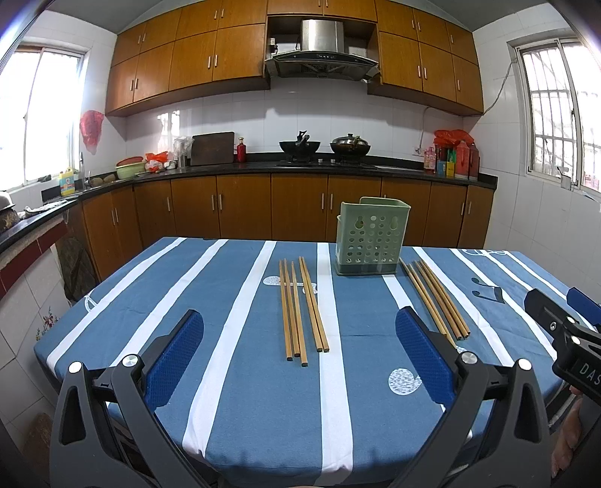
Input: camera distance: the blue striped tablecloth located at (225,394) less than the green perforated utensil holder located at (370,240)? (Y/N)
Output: Y
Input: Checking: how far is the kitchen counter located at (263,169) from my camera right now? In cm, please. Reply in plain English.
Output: The distance from the camera to the kitchen counter located at (263,169) is 147.0 cm.
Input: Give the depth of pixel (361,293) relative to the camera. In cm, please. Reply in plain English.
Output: From the viewpoint of this photo, pixel (361,293) is 38.7 cm away.
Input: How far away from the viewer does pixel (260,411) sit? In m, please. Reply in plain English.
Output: In this image, the depth of pixel (260,411) is roughly 0.183 m.
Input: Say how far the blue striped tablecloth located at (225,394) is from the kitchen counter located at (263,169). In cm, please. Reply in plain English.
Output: The segment joining the blue striped tablecloth located at (225,394) and the kitchen counter located at (263,169) has a length of 143.9 cm.
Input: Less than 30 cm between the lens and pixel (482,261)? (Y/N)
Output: N
